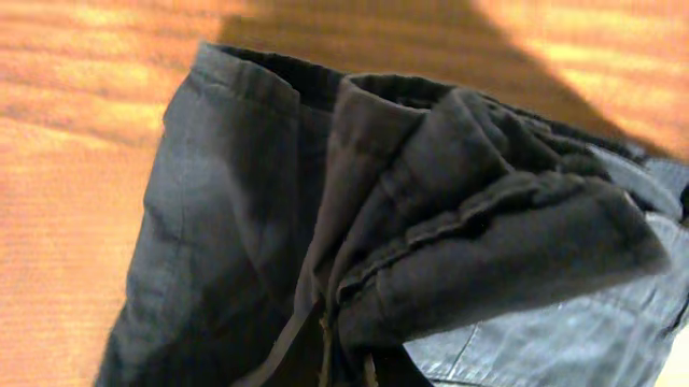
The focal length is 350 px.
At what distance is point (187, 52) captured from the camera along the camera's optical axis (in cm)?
15.1

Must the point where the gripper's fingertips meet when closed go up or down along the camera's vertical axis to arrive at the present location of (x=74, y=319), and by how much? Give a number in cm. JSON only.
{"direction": "down", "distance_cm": 2.8}

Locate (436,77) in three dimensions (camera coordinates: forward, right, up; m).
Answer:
(0.163, 0.042, 0.055)

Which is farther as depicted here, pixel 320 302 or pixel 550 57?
pixel 550 57

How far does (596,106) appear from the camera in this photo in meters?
0.173

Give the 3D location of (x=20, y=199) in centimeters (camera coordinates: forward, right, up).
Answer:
(15.7, -14.8, -0.2)

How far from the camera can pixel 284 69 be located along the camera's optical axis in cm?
15.2

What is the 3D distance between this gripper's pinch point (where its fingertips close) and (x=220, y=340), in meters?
0.104

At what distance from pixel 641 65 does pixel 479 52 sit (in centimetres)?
8.4

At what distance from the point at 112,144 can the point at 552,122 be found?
0.679ft

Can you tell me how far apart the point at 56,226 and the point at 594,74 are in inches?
10.51

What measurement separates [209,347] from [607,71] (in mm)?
239

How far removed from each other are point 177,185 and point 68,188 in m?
0.052

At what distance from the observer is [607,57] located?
0.553ft

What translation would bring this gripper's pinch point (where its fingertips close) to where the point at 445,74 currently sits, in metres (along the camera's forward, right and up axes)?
(0.068, 0.047, 0.090)

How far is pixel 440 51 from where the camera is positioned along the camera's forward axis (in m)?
0.161

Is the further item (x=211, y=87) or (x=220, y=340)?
(x=220, y=340)

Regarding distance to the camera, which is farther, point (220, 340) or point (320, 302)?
point (220, 340)

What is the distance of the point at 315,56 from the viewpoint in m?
0.156

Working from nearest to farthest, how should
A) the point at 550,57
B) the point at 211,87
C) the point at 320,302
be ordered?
the point at 320,302, the point at 211,87, the point at 550,57

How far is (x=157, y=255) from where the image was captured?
160mm

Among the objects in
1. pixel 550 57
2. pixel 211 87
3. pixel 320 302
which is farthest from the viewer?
pixel 550 57

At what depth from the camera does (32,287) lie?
0.542ft

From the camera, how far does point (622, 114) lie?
17.5cm

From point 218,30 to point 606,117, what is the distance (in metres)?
0.191

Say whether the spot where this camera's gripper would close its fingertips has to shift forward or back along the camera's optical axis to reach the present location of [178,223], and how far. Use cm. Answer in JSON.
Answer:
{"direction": "forward", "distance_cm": 6.3}

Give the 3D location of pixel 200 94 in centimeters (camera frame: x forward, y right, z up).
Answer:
(14.6, -6.1, 4.2)
